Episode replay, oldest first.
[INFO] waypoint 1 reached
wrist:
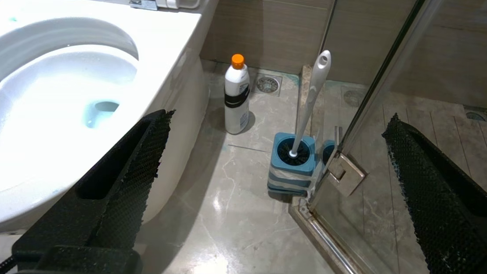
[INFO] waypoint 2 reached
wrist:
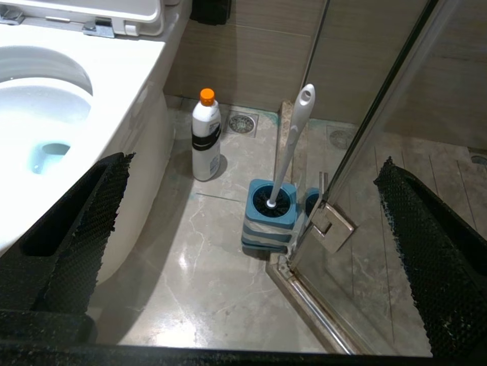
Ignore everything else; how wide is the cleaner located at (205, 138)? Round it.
Approximately 7 centimeters
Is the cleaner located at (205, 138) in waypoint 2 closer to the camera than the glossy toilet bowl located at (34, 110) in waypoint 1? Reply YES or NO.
NO
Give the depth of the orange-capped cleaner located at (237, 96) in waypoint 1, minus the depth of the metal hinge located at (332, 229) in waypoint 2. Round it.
28 centimeters
